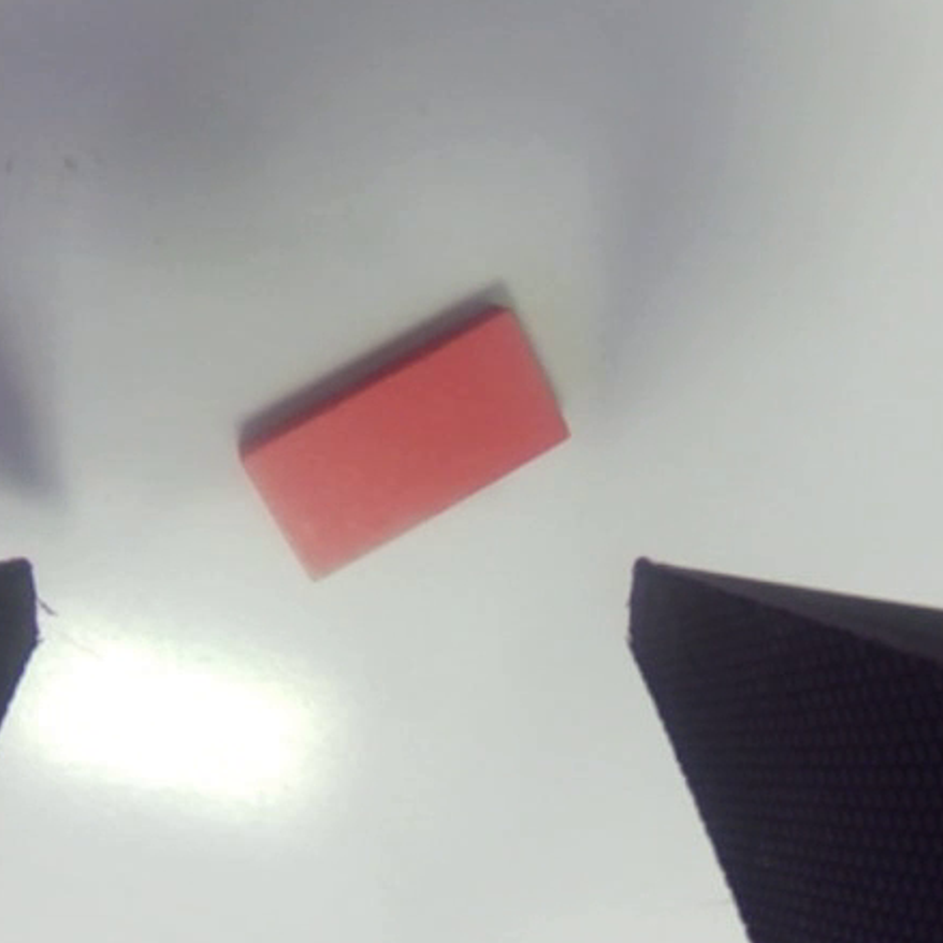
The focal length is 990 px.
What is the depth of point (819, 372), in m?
0.15
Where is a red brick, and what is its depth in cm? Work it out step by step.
Position in the image: (404, 434)
Endpoints: (274, 515), (541, 368)
Size in pixels = √((541 - 274)² + (515 - 368)²) = 305 px
Real size ≈ 4.2 cm
Depth = focal length × real size / size in pixels = 990 × 4.2 / 305 = 13.6 cm
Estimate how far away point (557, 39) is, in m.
0.13
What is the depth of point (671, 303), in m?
0.14
